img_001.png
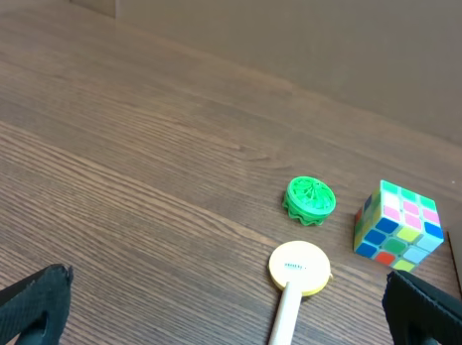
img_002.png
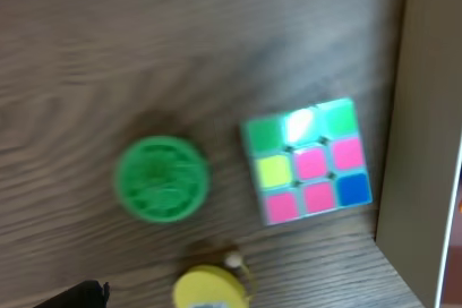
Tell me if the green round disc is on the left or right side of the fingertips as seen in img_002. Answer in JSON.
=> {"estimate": "left"}
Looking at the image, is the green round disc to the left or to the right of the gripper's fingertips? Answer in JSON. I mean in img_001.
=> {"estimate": "right"}
